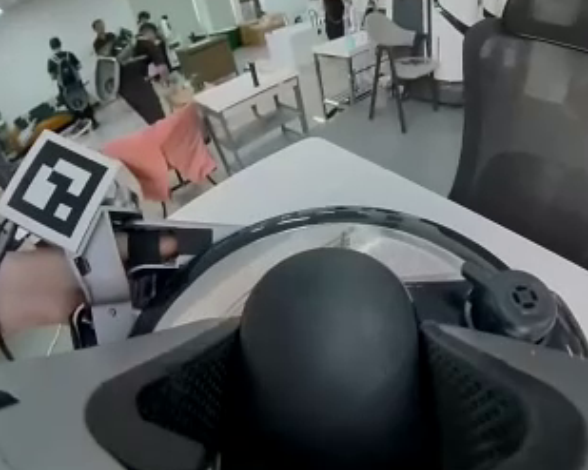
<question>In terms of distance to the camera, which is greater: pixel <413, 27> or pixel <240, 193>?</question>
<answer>pixel <413, 27></answer>
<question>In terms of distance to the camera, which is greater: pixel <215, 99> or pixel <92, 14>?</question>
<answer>pixel <92, 14></answer>
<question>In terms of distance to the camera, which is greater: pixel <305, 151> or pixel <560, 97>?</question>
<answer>pixel <305, 151></answer>
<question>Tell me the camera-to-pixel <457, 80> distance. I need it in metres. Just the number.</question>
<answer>1.85</answer>
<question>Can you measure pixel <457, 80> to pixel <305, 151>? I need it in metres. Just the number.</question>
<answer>2.00</answer>
